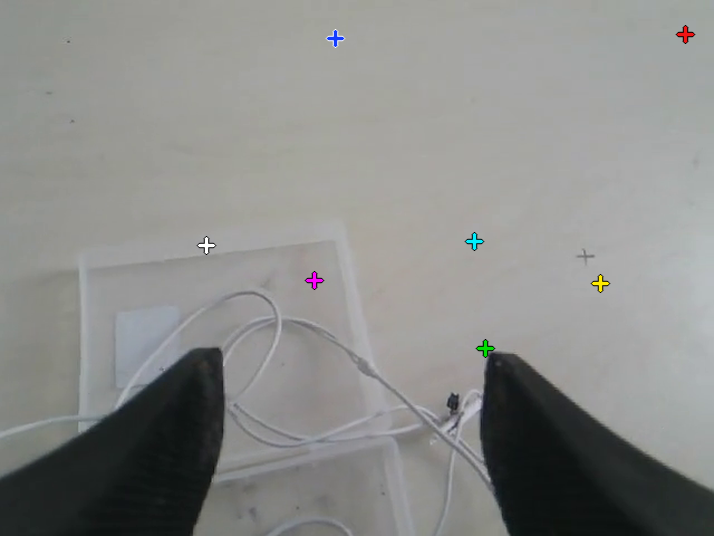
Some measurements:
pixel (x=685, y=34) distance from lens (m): 0.38
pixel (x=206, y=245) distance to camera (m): 0.25
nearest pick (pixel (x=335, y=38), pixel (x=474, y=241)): pixel (x=474, y=241)
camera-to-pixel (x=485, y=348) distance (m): 0.25
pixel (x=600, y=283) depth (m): 0.27
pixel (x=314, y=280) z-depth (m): 0.25
